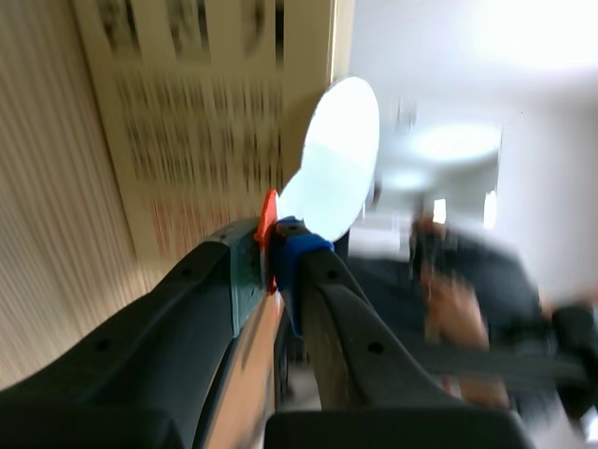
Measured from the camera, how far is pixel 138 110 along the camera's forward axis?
0.509 ft

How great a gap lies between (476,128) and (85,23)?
282.0 cm

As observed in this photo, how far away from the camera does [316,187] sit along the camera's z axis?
158 mm

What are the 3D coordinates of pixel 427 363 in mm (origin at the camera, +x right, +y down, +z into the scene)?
(260, 299, 770)

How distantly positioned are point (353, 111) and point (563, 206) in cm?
286.3

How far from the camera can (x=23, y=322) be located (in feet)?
0.445

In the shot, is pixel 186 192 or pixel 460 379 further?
pixel 460 379

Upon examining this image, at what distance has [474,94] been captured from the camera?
2.484 m

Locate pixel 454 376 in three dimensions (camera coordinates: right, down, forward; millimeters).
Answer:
(315, 324, 761)

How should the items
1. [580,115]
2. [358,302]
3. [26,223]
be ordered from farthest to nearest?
[580,115], [26,223], [358,302]

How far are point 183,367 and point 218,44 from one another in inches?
4.47

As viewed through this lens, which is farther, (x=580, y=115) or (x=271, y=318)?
(x=580, y=115)

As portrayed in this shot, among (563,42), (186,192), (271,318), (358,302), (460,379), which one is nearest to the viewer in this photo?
(358,302)

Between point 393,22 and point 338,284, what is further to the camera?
point 393,22

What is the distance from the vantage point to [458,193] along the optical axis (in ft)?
8.677

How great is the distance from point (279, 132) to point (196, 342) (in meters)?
0.095

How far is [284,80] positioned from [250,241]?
0.068 metres

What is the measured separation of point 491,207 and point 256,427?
2.393m

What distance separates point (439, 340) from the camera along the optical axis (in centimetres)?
79.1

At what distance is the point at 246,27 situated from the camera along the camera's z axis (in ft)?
0.425

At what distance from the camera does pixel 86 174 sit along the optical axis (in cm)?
15.9

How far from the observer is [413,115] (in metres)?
2.639

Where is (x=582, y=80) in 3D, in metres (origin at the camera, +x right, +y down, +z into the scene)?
(1.643, -0.836, 2.131)
